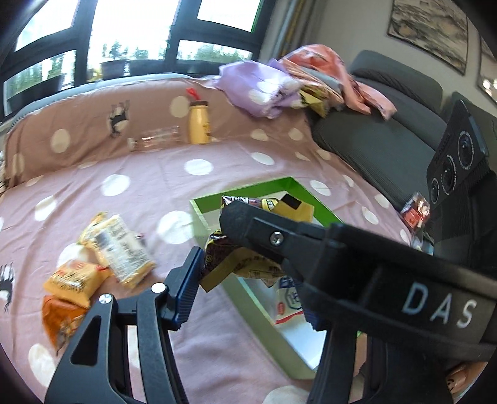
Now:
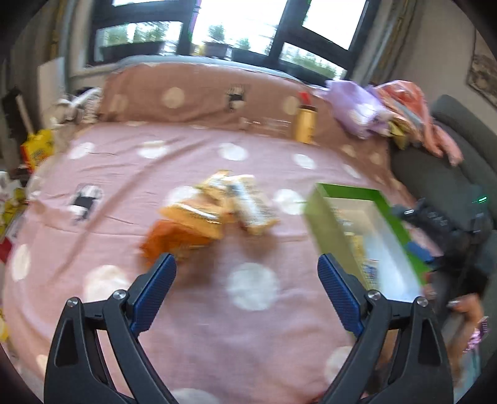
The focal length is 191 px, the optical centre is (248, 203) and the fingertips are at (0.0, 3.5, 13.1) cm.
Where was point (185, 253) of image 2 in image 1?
[72, 326]
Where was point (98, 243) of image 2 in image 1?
[24, 324]
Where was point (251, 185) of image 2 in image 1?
[117, 228]
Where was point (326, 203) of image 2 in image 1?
[204, 224]
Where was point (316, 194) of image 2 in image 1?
[194, 214]
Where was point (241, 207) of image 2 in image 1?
[110, 260]
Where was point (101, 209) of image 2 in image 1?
[16, 290]
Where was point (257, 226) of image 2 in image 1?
[127, 279]
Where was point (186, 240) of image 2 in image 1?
[66, 314]
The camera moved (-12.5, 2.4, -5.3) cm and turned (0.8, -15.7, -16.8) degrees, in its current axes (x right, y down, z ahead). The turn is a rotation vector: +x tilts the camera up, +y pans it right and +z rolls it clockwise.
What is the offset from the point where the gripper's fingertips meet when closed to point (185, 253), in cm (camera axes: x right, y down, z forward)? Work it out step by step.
In image 1: (72, 326)
Lens distortion: too large to triangulate
Depth ~ 22.7 cm
Right of the camera ~ -8.0 cm
Down from the camera ~ 6.3 cm
Offset = (right, down, depth) - fingertips = (-8.0, 6.3, 22.7) - (0.0, 3.5, 13.1) = (-8.0, 2.8, 9.6) cm
Between the fingers? no
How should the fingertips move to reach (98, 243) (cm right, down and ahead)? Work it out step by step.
In image 1: (24, 324)
Lens distortion: too large to triangulate
Depth ~ 21.2 cm
Right of the camera ~ -22.1 cm
Down from the camera ~ 5.8 cm
Offset = (right, down, depth) - fingertips = (-22.1, 5.8, 21.2) - (0.0, 3.5, 13.1) = (-22.1, 2.3, 8.1) cm
Between the fingers? no
